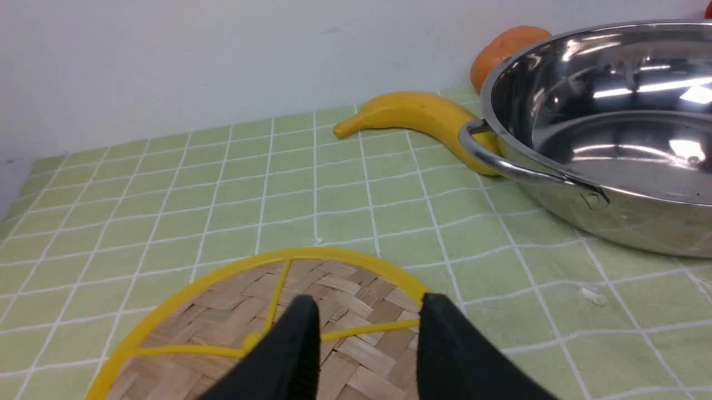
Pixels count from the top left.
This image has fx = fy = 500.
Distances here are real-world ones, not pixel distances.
Any idea how far pixel [625, 240] is from pixel [43, 16]? 51.2 centimeters
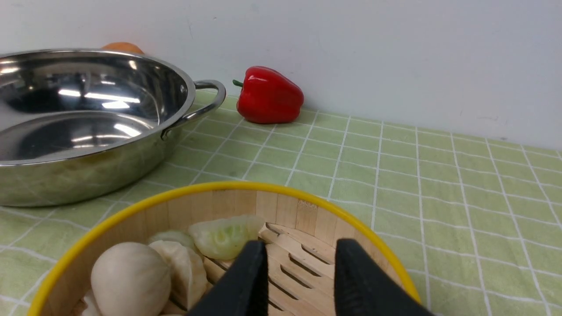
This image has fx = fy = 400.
Any idea how far pixel [265, 87] is from pixel [377, 51]? 15.6 centimeters
